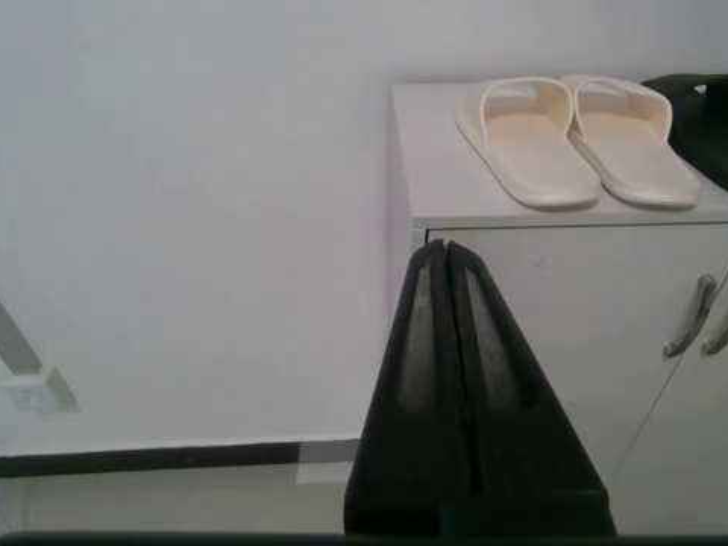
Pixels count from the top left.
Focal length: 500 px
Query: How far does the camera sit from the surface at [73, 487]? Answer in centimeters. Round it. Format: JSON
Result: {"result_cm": 104}
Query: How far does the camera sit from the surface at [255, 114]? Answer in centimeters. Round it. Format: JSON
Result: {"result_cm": 63}
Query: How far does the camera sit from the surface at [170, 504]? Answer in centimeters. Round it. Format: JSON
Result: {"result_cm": 102}
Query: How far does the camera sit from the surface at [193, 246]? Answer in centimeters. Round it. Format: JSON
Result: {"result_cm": 74}
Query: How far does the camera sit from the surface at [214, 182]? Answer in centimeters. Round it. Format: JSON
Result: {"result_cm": 68}
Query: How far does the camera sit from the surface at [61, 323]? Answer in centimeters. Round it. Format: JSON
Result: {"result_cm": 82}
